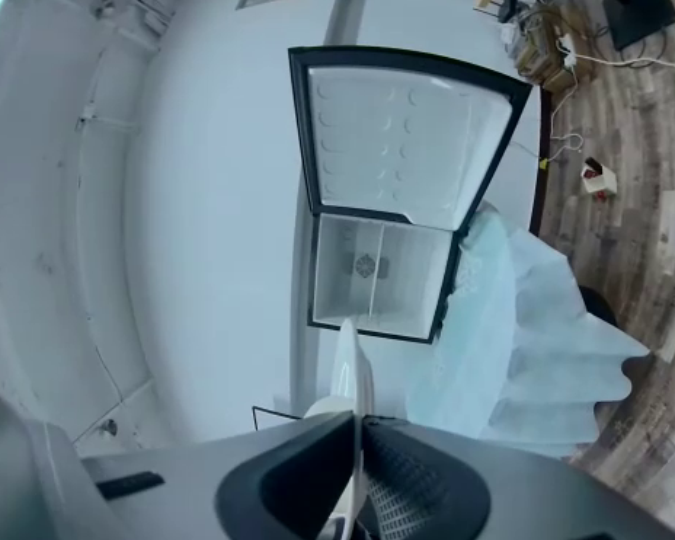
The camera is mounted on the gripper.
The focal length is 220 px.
**Distance of the fridge at (393,198) from the lens, in cm?**
55.0 centimetres

**What's nearer the camera in this picture, pixel (226,213) or pixel (380,117)?**
pixel (380,117)

**Tell me: pixel (381,264) or pixel (493,348), which is nearer the camera?**
pixel (493,348)

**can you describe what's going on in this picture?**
a gripper is pointing toward an open white container with a dark rim, which sits on a white surface. a pale, wavy-edged cloth hangs beside it, and there's a plank floor with cables and a small white container off to the right. the view is bent like a fisheye lens.

**Say the depth of pixel (483,280). Use cm.**
45.2 centimetres

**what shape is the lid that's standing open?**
roughly rectangular

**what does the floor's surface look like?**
it has a wood plank pattern in mixed greys and browns.

